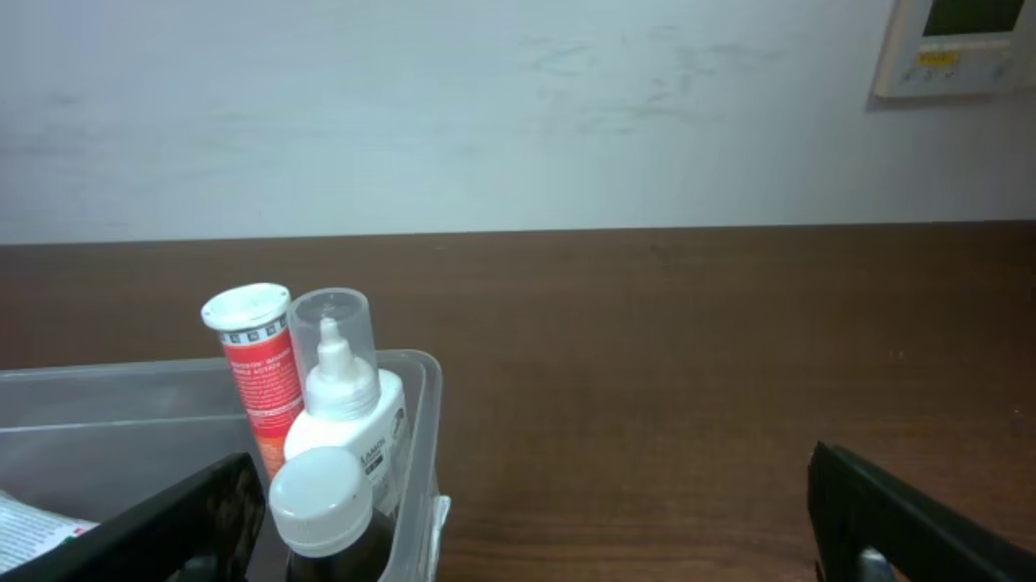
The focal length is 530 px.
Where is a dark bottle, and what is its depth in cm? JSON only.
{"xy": [335, 534], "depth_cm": 16.1}
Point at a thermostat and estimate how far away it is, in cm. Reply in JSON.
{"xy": [959, 46], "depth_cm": 49.6}
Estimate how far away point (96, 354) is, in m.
0.443
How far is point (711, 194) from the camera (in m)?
0.595
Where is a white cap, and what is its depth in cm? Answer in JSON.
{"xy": [321, 498], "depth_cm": 16.1}
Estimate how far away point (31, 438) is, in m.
0.274
